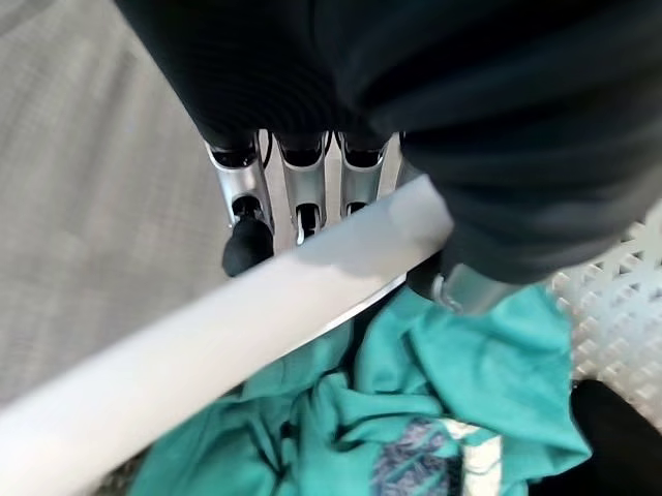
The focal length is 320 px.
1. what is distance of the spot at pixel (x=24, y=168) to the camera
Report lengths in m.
Looks like 0.547 metres.
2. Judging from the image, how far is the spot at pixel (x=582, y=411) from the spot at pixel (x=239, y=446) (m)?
0.181 metres
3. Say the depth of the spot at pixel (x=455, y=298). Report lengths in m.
I'd estimate 0.104 metres.
